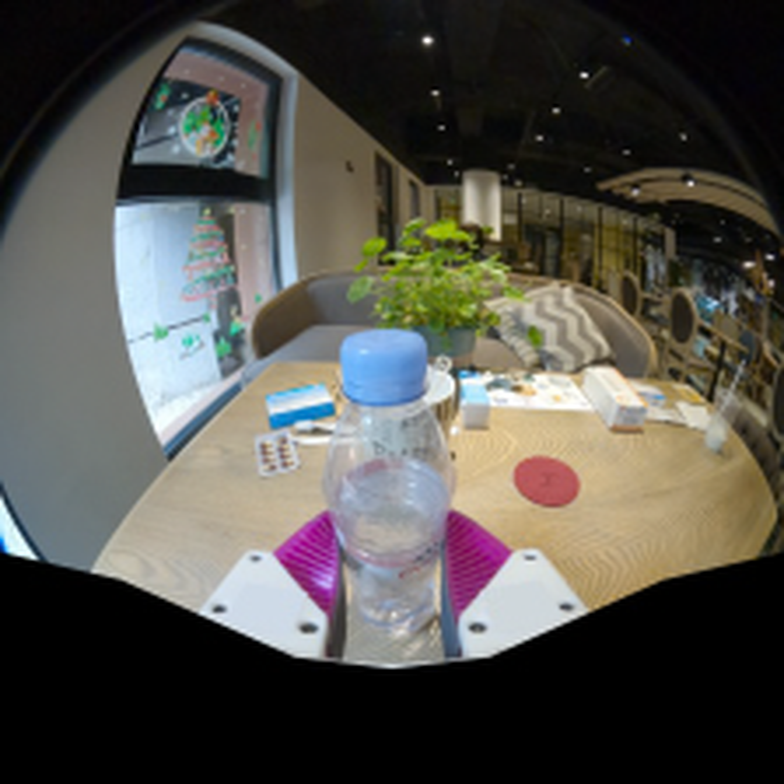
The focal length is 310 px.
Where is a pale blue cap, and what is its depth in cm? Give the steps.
Position in the image: (386, 365)
Endpoints: (341, 367), (425, 367)
Size in pixels = 425 - 341 = 84 px
True size ≈ 2.6 cm
Depth = focal length * true size / size in pixels = 310 * 2.6 / 84 = 9.6 cm
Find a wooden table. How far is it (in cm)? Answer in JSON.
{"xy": [211, 491], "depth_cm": 31.4}
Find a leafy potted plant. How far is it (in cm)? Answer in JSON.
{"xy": [439, 281], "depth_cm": 46.7}
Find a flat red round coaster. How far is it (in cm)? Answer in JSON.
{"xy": [547, 481], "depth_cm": 32.8}
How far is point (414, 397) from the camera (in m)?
0.094
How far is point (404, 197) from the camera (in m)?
4.301
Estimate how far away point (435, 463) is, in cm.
10.2
